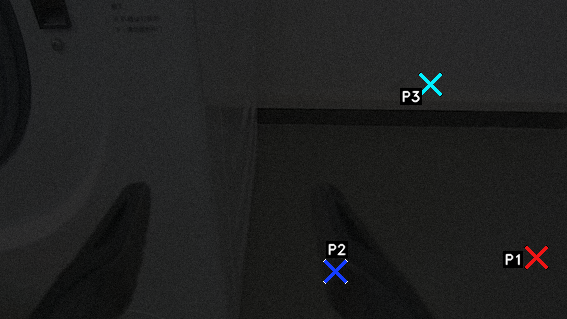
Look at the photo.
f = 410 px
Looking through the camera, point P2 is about 3.6 inches away.
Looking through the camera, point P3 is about 37.2 inches away.
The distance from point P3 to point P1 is 16.0 inches.
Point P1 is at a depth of 28.5 inches.
